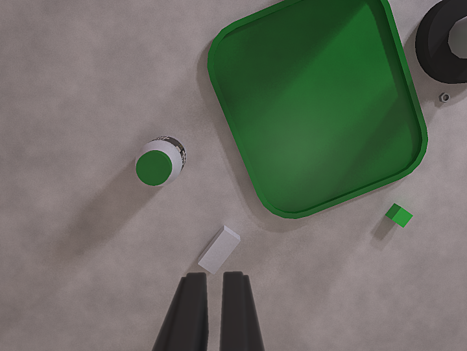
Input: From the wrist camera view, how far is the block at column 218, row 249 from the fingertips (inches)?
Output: 12.0
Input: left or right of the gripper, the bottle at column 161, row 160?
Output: left
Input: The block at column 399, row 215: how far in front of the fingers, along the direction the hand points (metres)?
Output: 0.293
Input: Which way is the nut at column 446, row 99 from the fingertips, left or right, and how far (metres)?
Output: right: 0.241
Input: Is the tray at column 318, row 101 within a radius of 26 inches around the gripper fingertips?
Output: yes
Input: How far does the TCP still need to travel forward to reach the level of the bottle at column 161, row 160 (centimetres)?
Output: 21.3
